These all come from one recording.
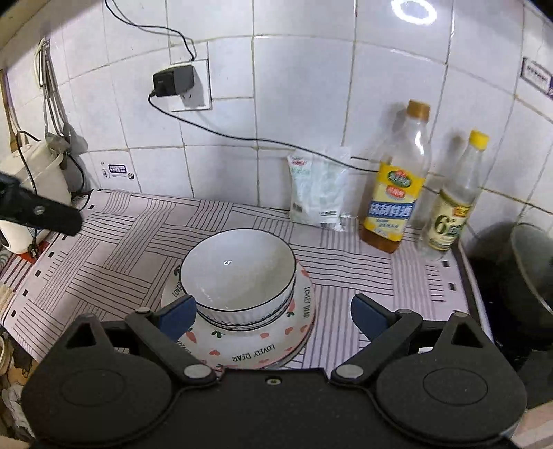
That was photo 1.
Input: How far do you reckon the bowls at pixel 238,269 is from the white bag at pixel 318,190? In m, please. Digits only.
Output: 0.215
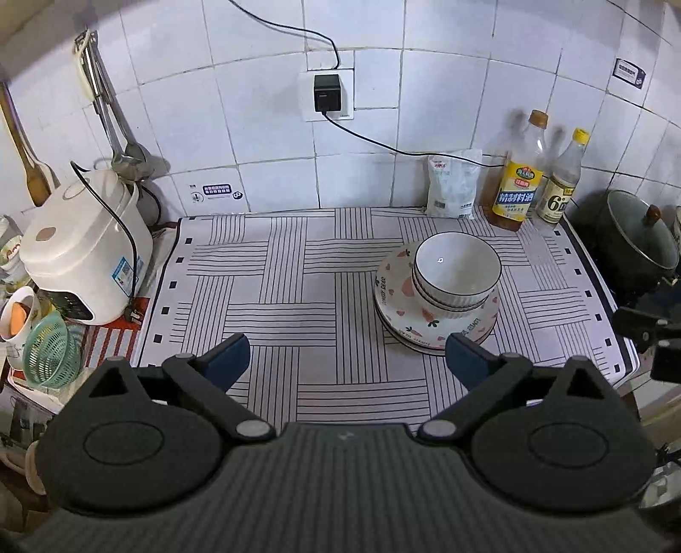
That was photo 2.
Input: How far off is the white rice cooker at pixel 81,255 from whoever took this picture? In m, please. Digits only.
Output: 0.367
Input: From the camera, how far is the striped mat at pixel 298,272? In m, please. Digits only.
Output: 0.559
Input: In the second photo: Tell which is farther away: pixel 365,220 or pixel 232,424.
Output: pixel 365,220
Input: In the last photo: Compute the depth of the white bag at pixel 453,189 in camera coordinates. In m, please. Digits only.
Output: 0.572
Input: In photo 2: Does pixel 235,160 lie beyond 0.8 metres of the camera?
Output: No.
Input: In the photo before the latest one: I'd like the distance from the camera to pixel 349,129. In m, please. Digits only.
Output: 0.386
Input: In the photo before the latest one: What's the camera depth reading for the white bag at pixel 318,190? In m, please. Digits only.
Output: 0.420
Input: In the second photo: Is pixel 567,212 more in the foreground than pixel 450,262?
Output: No.
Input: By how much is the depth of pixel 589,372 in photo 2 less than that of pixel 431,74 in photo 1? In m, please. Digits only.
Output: 0.209
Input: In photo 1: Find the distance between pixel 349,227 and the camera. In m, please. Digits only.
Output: 0.486
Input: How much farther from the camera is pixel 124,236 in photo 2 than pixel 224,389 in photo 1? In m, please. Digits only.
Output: 0.413
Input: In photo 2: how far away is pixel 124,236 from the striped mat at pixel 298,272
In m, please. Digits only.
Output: 0.329
